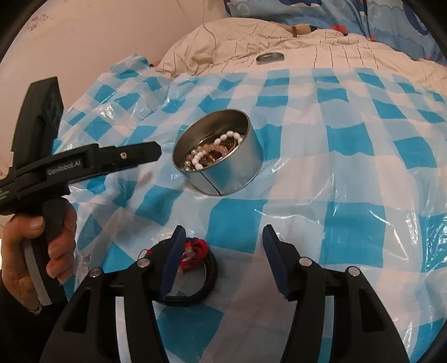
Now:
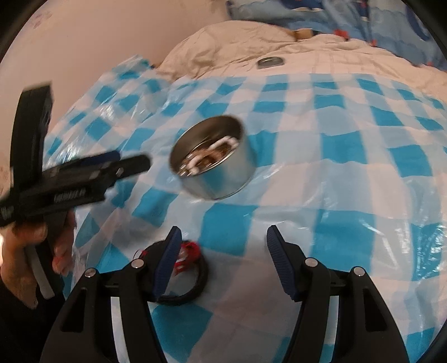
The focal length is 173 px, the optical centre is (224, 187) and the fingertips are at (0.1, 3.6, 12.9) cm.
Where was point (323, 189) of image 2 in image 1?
[333, 181]
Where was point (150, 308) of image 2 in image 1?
[155, 308]
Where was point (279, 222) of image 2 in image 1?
[289, 216]
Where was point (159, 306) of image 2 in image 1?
[167, 307]
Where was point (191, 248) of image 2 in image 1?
[198, 246]
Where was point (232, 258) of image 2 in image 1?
[242, 255]
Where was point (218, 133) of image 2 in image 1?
[222, 128]
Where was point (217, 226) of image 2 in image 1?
[225, 223]
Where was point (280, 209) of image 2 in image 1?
[290, 203]
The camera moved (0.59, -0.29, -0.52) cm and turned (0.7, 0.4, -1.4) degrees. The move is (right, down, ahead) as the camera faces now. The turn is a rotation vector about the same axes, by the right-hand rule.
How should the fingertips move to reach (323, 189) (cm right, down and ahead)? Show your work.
Match in image 1: (333, 181)
Lens distortion: too large to triangulate
Depth by eye ≈ 13.9 cm
Right of the camera ≈ 9.1 cm
Down from the camera ≈ 0.2 cm
Offset = (right, down, depth) - fingertips = (9.1, 0.2, 13.9) - (0.1, 3.6, 12.9) = (9.0, -3.4, 1.0) cm
Between the fingers? no
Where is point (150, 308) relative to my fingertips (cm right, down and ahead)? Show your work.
Match in image 1: (155, 308)
Lens distortion: too large to triangulate
Depth by eye ≈ 12.4 cm
Right of the camera ≈ -7.1 cm
Down from the camera ≈ 11.7 cm
Offset = (right, down, depth) - fingertips = (-7.1, 11.7, 12.4) - (0.1, 3.6, 12.9) = (-7.2, 8.1, -0.5) cm
Between the fingers? no
